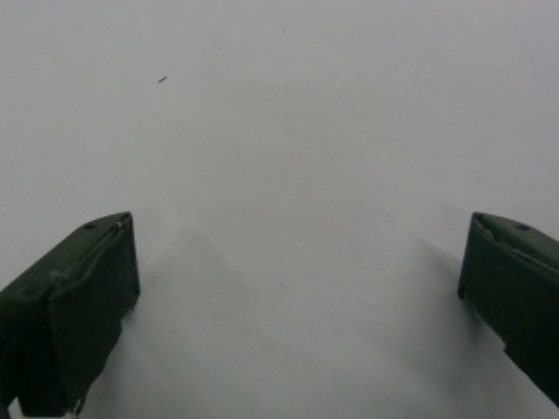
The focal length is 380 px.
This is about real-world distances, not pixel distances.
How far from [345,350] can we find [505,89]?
4.35 inches

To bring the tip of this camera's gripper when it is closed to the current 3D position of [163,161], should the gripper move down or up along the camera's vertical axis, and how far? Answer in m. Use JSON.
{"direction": "up", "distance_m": 0.024}

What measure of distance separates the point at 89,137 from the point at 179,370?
8.1cm

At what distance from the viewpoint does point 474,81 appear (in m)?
0.14

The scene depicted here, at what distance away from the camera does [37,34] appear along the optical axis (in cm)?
14.7

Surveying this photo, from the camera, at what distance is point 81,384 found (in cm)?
6.3

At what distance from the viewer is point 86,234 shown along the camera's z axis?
0.08 metres

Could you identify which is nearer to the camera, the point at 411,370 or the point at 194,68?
the point at 411,370

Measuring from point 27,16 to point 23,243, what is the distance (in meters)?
0.10

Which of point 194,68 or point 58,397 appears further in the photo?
point 194,68

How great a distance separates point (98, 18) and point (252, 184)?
103 millimetres

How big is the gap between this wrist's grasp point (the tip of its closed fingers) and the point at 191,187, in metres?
0.04

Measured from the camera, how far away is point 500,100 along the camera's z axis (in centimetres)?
13.6

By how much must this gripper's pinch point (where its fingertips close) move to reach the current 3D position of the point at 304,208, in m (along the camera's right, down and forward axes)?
(0.003, -0.009, 0.001)

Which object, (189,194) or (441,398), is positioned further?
(189,194)

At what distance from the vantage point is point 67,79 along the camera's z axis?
0.14m

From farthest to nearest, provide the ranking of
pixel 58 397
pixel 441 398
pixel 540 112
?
pixel 540 112, pixel 441 398, pixel 58 397

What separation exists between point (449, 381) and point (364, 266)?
34mm

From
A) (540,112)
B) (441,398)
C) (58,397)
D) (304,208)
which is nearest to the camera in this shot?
(58,397)

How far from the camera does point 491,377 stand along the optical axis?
94 millimetres

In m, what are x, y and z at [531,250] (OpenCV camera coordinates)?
(0.047, 0.008, 0.072)

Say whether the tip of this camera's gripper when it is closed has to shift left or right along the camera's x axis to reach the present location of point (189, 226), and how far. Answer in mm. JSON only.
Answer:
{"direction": "left", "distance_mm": 31}

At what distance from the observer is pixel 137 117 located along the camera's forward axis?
0.13 meters

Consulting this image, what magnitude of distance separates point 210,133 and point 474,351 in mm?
98

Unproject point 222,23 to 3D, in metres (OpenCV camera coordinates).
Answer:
(-0.023, -0.075, 0.151)

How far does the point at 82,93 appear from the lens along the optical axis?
0.13 m

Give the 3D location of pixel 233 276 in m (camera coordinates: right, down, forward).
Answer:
(-0.013, 0.018, 0.103)
